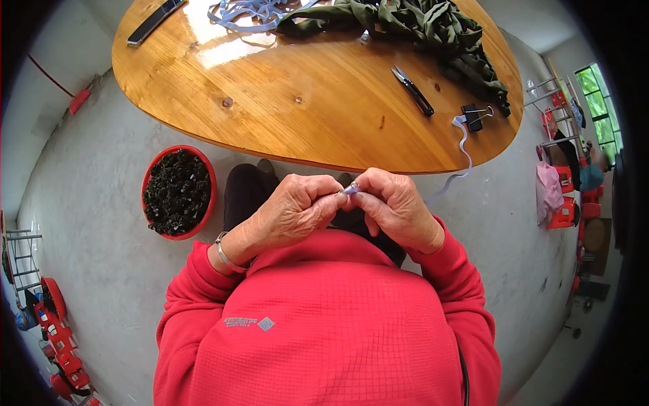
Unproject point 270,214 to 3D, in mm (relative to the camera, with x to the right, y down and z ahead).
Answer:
(-39, 13, 200)

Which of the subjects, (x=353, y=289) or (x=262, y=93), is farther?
(x=262, y=93)

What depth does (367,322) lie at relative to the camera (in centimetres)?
16.9

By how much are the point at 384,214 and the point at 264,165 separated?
2.542 feet

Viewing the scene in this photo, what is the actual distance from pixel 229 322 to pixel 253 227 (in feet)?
0.331

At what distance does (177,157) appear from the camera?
797 mm

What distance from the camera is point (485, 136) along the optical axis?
283 millimetres

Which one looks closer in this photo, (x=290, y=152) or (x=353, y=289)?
(x=353, y=289)

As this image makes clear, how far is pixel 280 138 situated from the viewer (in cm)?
25.7

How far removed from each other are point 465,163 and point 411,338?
0.288m

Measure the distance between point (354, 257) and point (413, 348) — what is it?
0.501ft

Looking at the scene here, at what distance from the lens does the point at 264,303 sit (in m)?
0.182

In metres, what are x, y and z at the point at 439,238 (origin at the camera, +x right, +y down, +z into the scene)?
(0.149, 0.042, 0.205)

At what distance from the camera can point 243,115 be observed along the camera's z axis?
0.254m

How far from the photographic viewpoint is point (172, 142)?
0.948m

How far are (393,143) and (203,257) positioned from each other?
0.985 feet

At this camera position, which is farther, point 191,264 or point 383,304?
point 191,264

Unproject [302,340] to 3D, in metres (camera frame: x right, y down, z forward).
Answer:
(-0.007, 0.119, 0.149)

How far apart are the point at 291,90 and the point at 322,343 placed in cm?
30.1

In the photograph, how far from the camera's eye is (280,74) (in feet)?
0.853

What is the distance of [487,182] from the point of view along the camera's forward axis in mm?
1035
